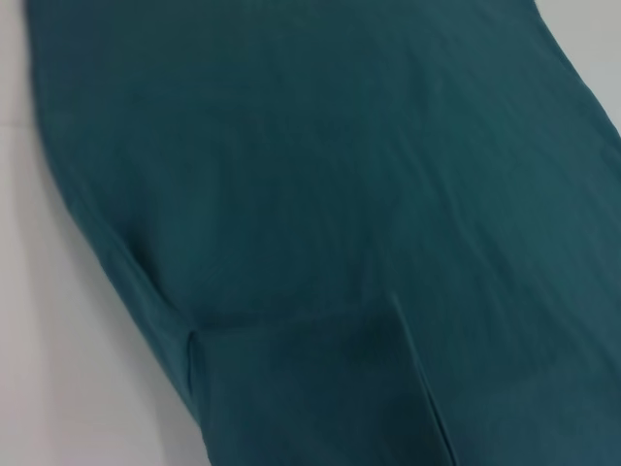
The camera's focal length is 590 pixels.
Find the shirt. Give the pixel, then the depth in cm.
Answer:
(320, 175), 36 cm
